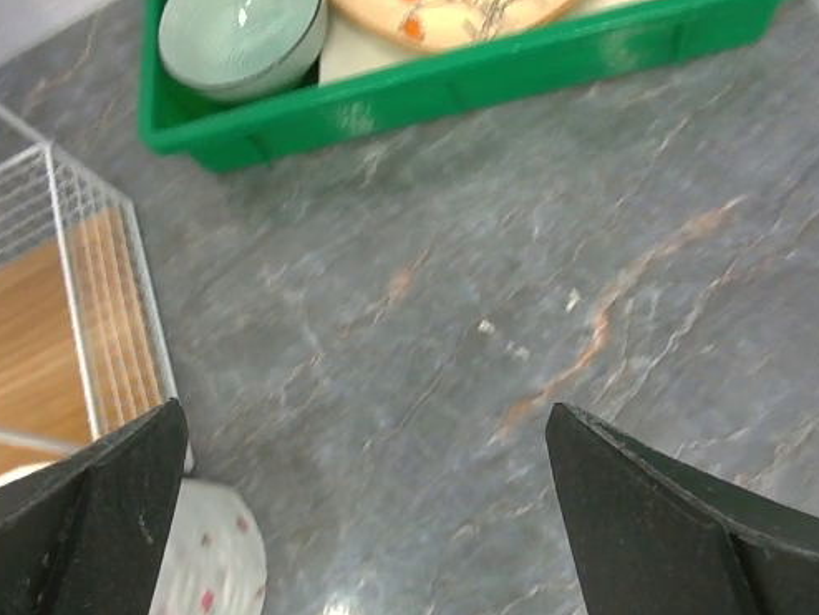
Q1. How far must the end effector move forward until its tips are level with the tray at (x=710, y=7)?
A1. around 23.4 centimeters

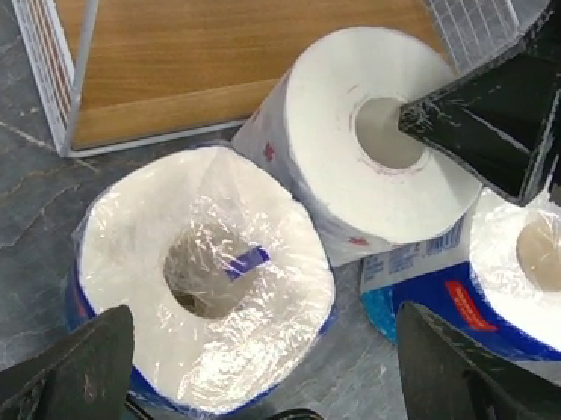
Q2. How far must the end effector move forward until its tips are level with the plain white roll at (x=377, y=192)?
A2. around 11.4 centimeters

